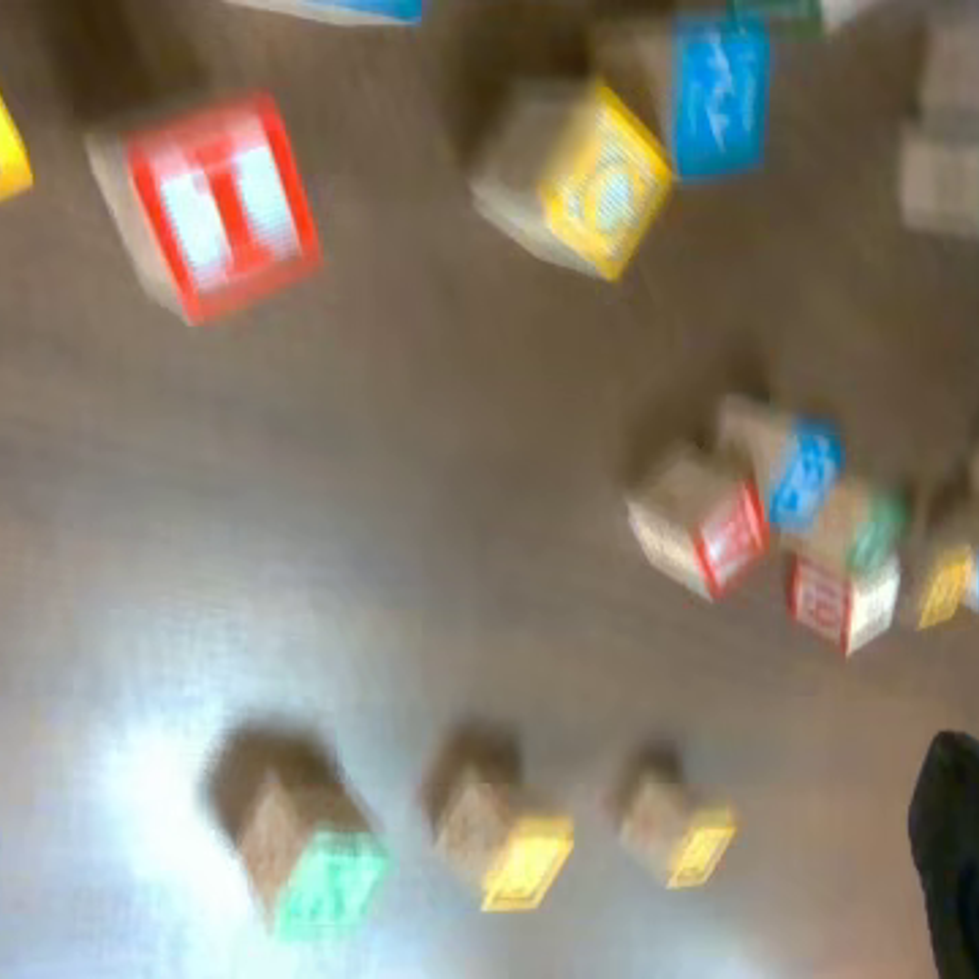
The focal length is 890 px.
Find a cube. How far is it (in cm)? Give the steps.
Position in the image: (194, 172)
Endpoints: (177, 118), (246, 303)
Apparent size = √((246 − 177)² + (303 − 118)²) = 197 px
True size ≈ 3.3 cm
Distance = focal length × true size / apparent size = 890 × 3.3 / 197 = 14.9 cm
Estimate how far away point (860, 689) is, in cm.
44.9
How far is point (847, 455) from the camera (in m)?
0.357
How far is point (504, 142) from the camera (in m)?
0.216
